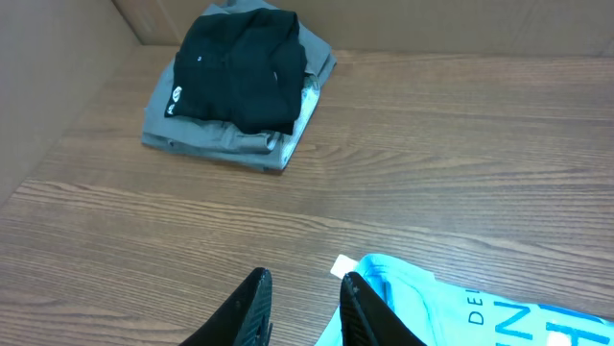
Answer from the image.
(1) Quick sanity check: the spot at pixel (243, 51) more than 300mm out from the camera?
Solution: yes
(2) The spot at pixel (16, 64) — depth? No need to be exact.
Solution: roughly 488mm
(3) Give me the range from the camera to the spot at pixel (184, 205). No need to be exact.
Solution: roughly 450mm
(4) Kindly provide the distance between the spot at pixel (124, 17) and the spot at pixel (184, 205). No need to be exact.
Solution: roughly 496mm
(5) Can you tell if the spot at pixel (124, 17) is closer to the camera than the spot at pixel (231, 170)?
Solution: no
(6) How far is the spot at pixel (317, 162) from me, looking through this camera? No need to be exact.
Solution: roughly 469mm
